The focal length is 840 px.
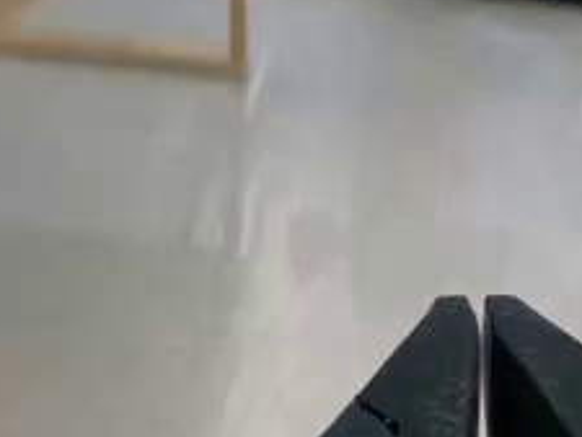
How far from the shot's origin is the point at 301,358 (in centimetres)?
31.3

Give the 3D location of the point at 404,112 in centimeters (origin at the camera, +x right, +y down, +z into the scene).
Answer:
(6.9, -6.4, 49.9)

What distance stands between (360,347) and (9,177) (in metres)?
0.19

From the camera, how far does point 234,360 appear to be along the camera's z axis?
30.9cm

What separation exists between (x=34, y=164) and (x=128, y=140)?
0.05m

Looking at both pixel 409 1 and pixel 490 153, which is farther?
pixel 409 1

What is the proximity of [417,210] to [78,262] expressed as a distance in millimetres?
157

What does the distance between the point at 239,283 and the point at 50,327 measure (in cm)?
7.3

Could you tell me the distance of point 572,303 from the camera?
0.35 meters

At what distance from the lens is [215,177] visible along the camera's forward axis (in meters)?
0.42

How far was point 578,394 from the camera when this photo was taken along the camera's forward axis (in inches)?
2.93

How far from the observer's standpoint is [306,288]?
0.35 m

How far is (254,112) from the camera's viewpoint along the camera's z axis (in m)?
0.48

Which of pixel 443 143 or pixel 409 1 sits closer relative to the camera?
pixel 443 143

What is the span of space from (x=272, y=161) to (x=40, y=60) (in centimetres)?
17.4

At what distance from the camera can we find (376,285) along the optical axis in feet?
1.16

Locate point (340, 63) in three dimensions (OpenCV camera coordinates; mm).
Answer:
(34, -103, 554)

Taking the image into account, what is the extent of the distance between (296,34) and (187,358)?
0.34 metres

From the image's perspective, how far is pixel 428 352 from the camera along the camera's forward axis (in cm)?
8.6

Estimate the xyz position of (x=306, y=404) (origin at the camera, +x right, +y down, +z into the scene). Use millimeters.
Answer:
(6, 64, 293)
